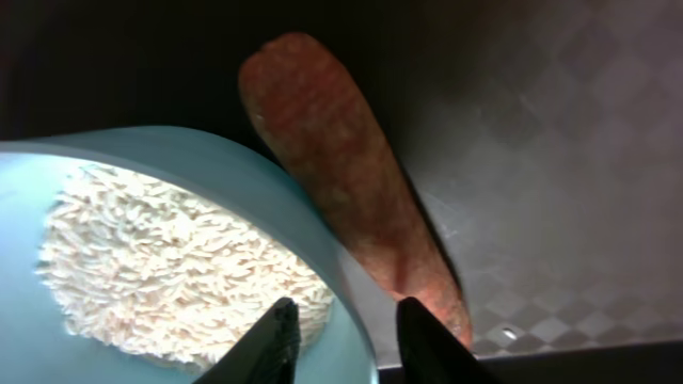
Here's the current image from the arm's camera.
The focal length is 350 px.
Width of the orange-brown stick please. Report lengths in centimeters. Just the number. 2.2
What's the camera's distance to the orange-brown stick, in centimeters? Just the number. 7.5
